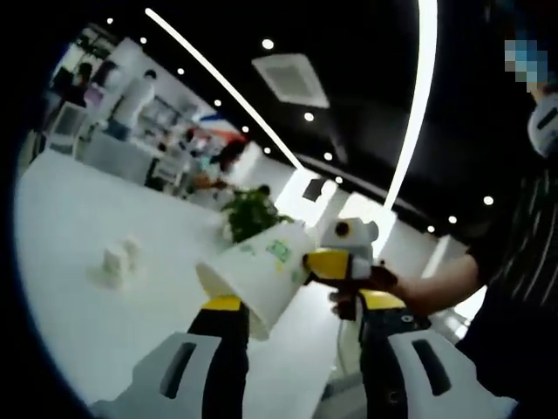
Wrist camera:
Camera-wise, the spot at pixel (x=335, y=175) or the spot at pixel (x=405, y=319), which is closer?
Answer: The spot at pixel (x=405, y=319)
please estimate depth for the spot at pixel (x=247, y=236)
Round it. Spell it out.
Answer: Seventy-nine centimetres
How far away from the viewer does the spot at pixel (x=421, y=264) sit? Round it. Spell it out.
Answer: Four hundred fifty-six centimetres
Would you say the spot at pixel (x=442, y=263) lies more than 900 centimetres from where the camera is?
Answer: No
